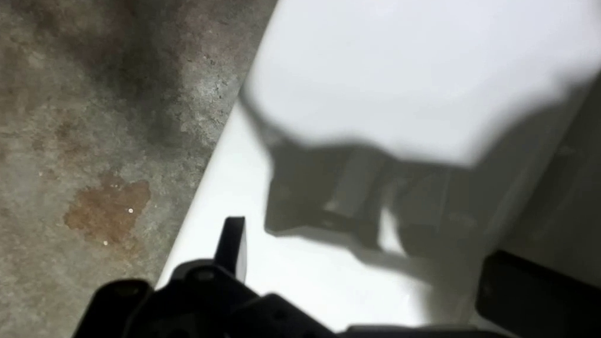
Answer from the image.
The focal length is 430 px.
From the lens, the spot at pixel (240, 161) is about 7.4 inches away.
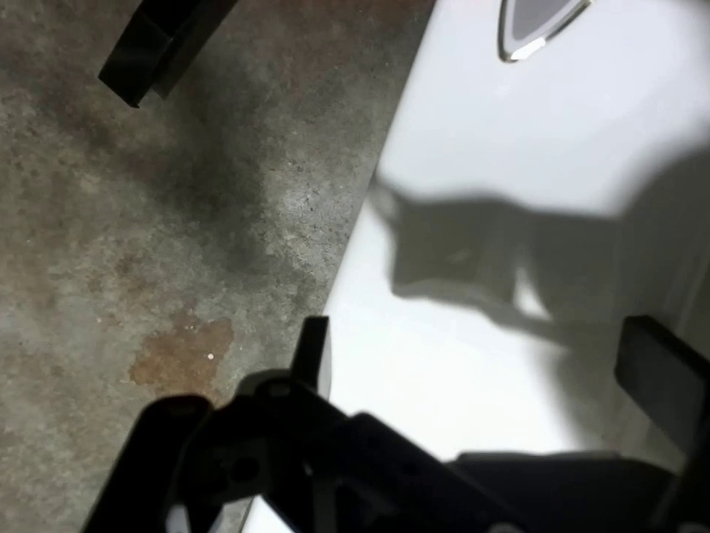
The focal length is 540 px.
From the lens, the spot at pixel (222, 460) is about 4.4 inches away.
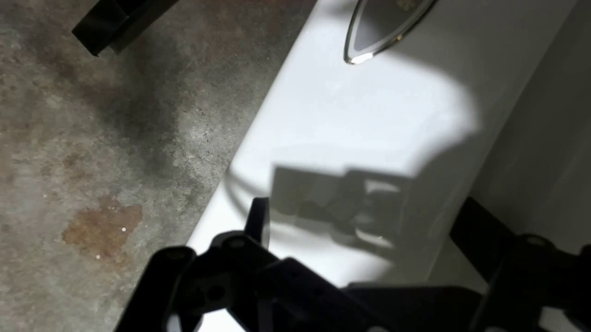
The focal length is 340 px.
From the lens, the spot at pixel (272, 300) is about 3.6 inches away.
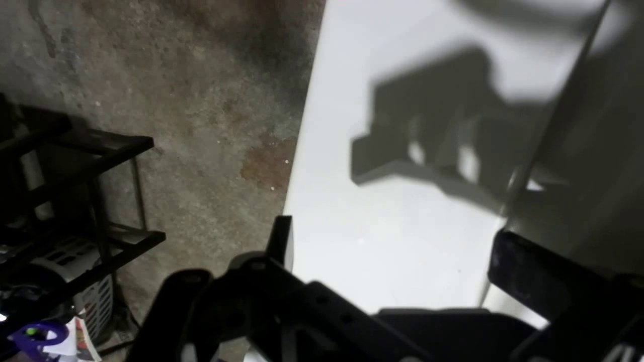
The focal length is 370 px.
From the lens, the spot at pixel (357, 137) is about 7.4 inches away.
